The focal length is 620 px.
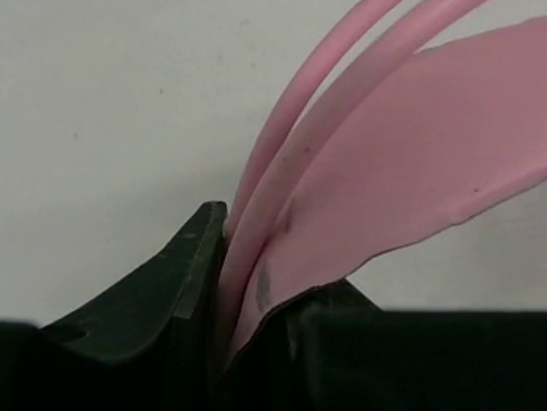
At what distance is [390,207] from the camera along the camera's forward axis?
86mm

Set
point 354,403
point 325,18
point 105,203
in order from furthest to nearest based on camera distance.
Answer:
point 105,203, point 325,18, point 354,403

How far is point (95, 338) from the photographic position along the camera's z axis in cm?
7.1

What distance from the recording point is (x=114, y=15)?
326 millimetres

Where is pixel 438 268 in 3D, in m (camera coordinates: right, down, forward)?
(0.075, 0.028, 0.286)

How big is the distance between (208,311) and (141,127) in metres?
0.236

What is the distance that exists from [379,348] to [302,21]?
0.932 feet

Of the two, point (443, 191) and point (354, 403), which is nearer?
point (354, 403)

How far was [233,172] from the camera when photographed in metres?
0.311

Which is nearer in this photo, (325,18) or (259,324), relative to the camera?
(259,324)

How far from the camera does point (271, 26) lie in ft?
0.998

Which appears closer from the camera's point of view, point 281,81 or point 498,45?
point 498,45

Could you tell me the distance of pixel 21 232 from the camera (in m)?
0.343

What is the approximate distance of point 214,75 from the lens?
1.024ft

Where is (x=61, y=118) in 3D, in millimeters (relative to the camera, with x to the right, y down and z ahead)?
(-118, -49, 336)

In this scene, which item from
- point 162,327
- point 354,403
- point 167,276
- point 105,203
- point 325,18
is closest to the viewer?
point 354,403

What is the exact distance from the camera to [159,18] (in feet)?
1.049

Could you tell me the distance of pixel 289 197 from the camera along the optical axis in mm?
99

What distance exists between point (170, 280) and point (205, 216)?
0.039m

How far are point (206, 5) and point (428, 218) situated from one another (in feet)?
0.850

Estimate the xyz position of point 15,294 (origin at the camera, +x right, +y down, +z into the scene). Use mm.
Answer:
(-143, 48, 345)

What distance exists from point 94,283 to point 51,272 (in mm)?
27
